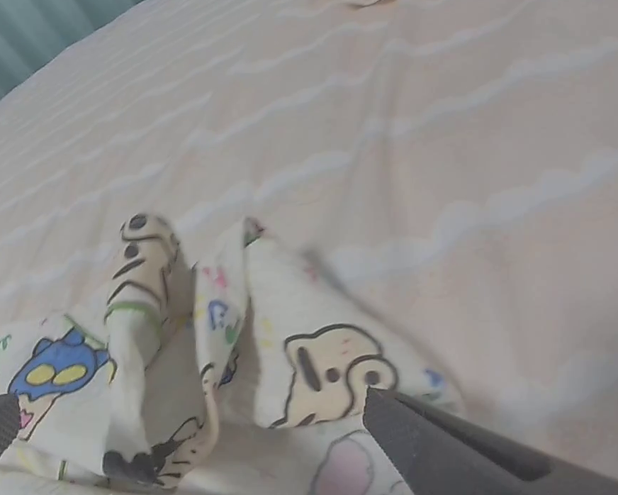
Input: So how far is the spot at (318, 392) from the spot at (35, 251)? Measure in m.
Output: 0.267 meters
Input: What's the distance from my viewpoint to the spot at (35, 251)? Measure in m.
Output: 0.250 meters
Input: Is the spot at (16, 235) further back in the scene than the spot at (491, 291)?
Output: yes
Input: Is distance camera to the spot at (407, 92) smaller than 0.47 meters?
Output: yes
